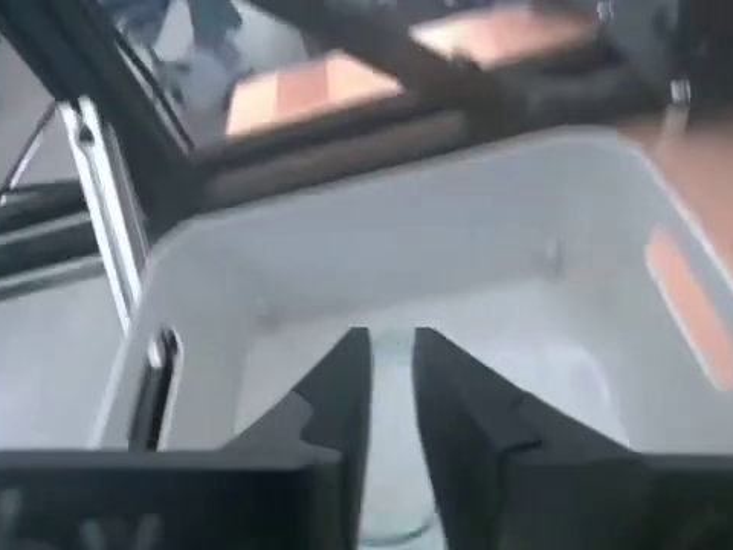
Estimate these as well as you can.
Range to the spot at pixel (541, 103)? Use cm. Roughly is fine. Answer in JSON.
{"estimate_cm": 30}
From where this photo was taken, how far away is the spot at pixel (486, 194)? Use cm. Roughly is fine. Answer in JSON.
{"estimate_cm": 21}
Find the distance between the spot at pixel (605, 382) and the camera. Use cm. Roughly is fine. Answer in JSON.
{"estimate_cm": 21}
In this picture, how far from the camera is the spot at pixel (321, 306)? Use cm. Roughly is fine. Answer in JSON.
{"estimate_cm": 26}
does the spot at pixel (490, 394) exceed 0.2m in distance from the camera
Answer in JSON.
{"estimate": false}
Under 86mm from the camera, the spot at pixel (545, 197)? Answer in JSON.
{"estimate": false}
